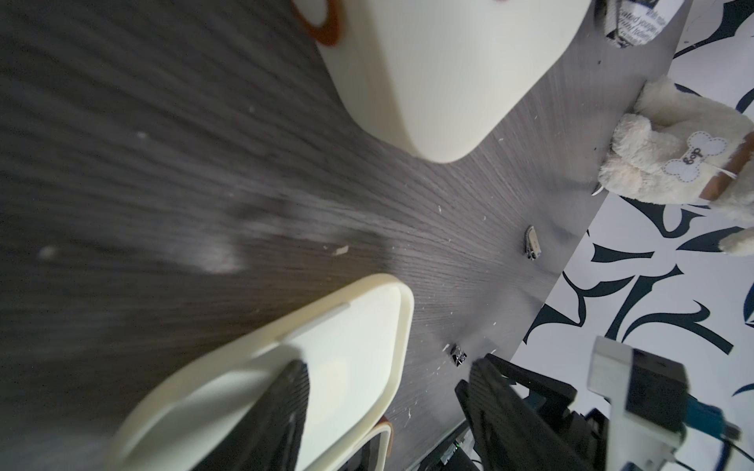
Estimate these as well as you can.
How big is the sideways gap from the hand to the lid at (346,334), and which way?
16 millimeters to the left
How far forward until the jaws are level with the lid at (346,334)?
19 millimeters
